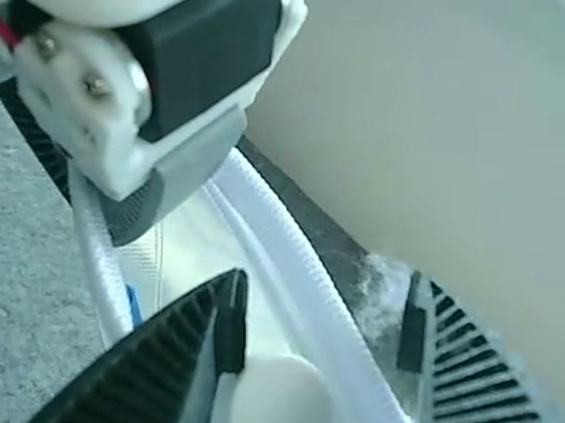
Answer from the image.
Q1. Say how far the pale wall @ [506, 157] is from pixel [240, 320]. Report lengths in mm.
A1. 360 millimeters.

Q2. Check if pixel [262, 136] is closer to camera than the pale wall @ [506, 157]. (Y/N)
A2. N.

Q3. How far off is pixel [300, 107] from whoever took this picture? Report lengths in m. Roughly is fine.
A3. 0.54 meters.

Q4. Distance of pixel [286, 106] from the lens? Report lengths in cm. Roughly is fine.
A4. 55 centimeters.

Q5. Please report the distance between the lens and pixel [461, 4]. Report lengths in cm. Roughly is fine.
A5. 43 centimeters.

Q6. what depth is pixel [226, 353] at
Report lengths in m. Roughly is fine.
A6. 0.12 meters.

